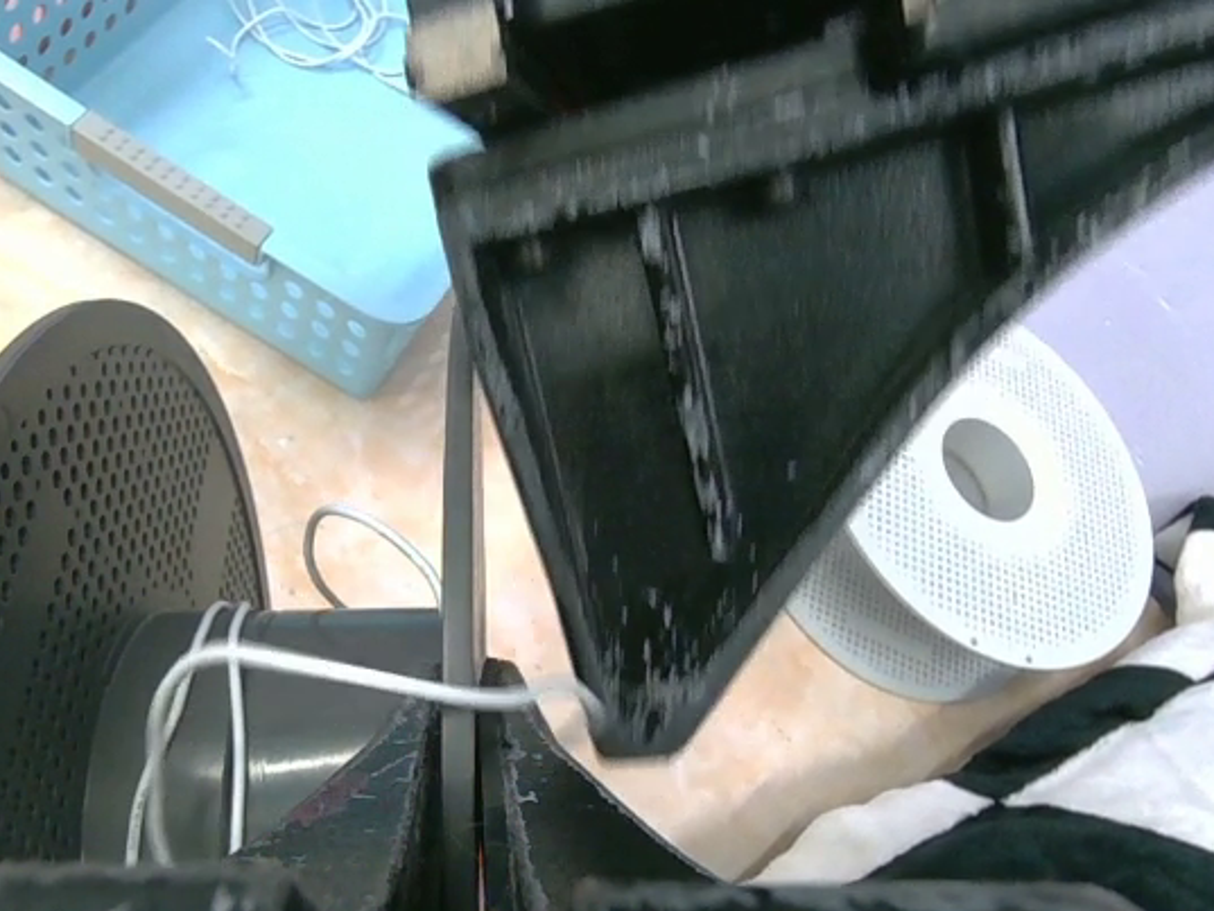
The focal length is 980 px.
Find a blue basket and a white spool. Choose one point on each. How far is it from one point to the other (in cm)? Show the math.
Blue basket: at (254, 159), depth ≈ 46.9 cm
White spool: at (980, 577), depth ≈ 43.8 cm
Offset in the image plane ≈ 39.0 cm
Depth offset = 46.9 - 43.8 = 3.1 cm
Distance = √(offset in the image plane² + depth offset²) = √(39.0² + 3.1²) = 39.1 cm
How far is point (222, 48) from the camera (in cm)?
48.7
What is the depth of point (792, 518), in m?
0.117
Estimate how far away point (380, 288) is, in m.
0.465
